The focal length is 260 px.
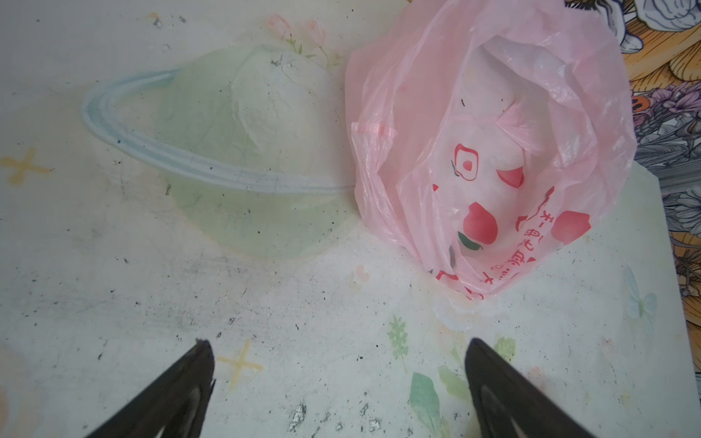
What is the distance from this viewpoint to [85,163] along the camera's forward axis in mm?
169

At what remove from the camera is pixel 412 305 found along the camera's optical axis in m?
0.263

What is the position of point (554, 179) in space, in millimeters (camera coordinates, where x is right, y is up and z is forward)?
(261, 48, 338)

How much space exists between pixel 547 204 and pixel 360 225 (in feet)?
0.750

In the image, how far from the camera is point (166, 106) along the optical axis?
197mm

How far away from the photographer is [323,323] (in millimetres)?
222

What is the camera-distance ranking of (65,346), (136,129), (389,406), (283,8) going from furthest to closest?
(283,8)
(389,406)
(136,129)
(65,346)

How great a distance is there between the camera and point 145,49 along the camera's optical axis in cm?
19.7

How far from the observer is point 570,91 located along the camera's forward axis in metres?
0.329

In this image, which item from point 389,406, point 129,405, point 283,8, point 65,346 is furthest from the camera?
point 283,8

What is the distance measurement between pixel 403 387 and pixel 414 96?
236 millimetres

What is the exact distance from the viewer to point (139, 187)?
0.181 metres

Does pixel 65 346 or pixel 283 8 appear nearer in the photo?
pixel 65 346

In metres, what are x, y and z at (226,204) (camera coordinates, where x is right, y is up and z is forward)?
(-0.101, 0.011, 0.204)

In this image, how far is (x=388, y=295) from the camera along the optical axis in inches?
9.99

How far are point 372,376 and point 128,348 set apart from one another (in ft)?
0.604

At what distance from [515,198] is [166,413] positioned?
1.363 ft

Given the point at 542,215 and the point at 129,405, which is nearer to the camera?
the point at 129,405

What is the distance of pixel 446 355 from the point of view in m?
0.270

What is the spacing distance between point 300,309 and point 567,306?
381 millimetres

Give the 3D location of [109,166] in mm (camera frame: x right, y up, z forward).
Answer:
(-172, 35, 175)

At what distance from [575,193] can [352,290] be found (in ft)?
0.971

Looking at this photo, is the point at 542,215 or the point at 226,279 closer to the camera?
the point at 226,279
